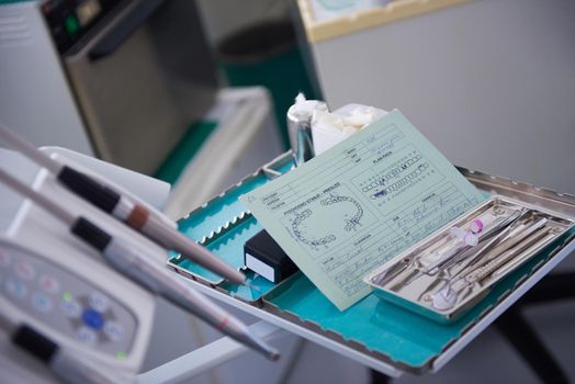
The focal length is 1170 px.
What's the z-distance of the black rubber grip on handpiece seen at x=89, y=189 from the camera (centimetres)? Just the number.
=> 90
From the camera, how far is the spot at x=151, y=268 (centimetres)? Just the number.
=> 88
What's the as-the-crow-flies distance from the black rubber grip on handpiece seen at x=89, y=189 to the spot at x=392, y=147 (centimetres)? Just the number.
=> 35
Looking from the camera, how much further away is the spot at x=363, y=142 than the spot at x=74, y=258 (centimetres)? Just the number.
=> 26
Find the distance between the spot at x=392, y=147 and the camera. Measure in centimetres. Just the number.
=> 113
